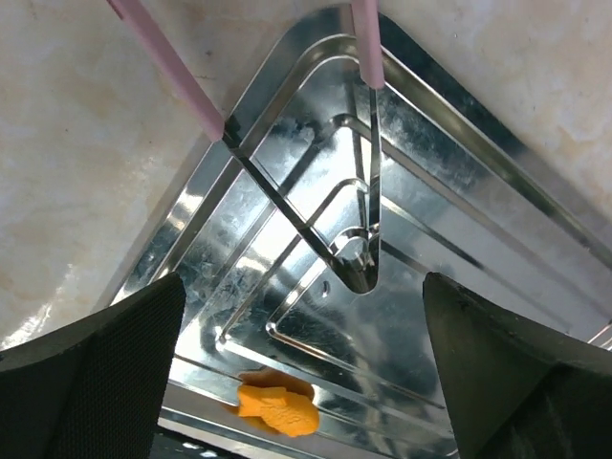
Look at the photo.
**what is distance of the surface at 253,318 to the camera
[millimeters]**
about 248 mm

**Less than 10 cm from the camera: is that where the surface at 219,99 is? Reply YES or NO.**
NO

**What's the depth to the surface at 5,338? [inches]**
about 9.0 in

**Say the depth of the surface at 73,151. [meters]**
about 0.186 m

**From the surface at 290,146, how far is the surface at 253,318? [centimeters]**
about 10.8 cm

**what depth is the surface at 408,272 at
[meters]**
about 0.248 m

